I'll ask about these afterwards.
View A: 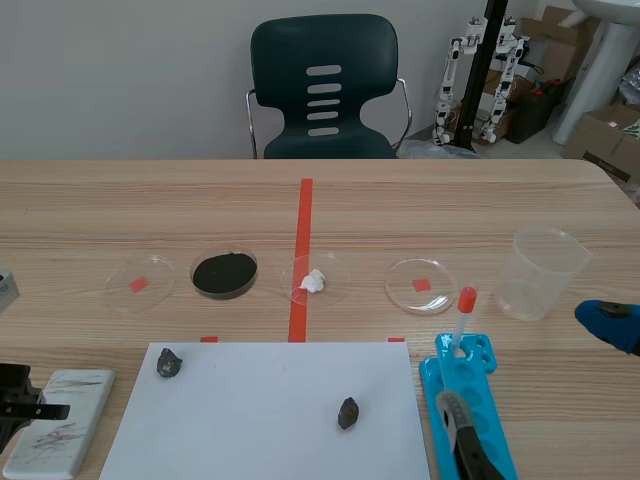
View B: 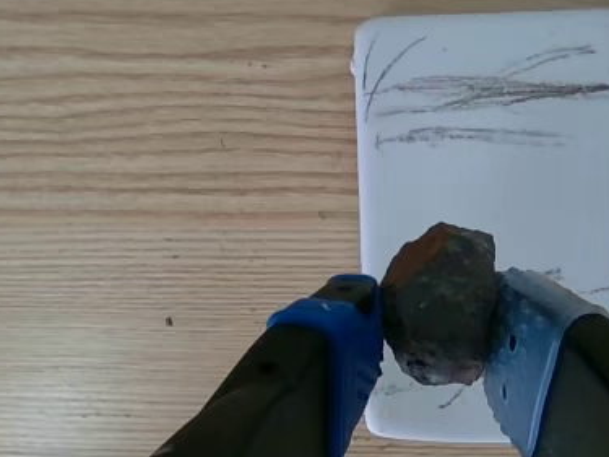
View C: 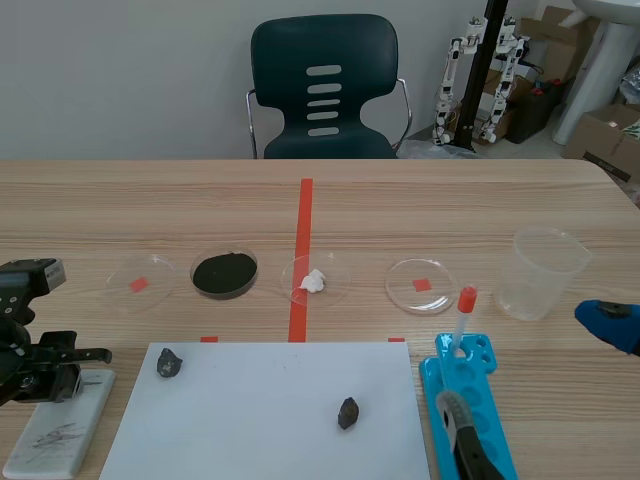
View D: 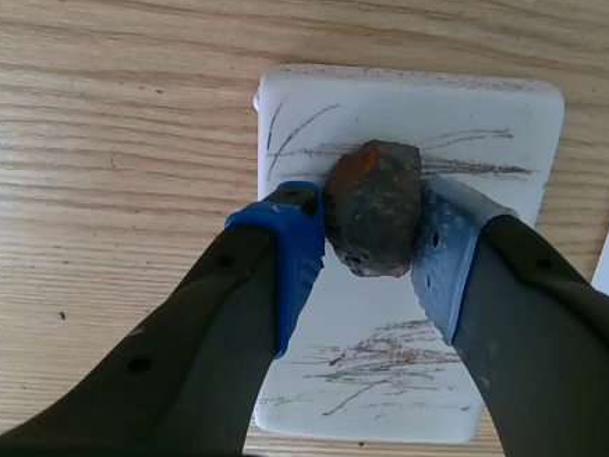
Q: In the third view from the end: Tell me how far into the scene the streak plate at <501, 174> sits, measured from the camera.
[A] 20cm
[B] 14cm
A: [B]
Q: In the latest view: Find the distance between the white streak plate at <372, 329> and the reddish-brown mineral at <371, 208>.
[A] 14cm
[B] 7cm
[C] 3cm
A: [C]
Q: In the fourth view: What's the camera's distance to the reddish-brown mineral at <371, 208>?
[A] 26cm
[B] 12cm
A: [B]
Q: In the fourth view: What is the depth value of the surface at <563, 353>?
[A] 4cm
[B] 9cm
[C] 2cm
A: [B]
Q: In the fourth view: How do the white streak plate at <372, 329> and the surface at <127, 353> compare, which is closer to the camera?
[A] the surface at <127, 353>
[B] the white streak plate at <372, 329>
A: [A]
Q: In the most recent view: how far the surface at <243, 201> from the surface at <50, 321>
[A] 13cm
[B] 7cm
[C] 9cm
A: [B]
